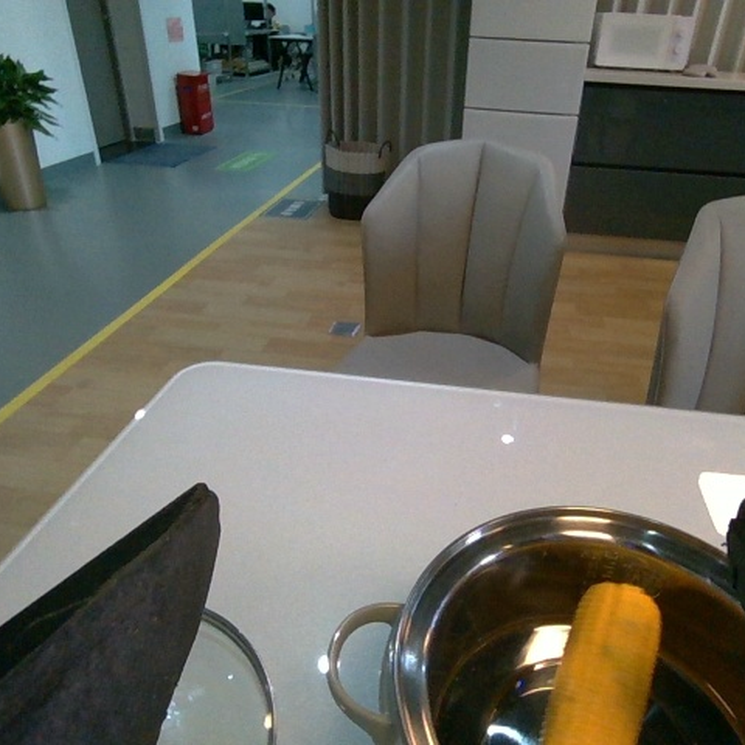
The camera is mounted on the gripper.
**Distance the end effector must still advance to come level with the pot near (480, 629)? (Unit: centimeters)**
Close to 18 centimeters.

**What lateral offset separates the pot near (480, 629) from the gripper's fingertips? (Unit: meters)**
My estimate is 0.03 meters to the right.

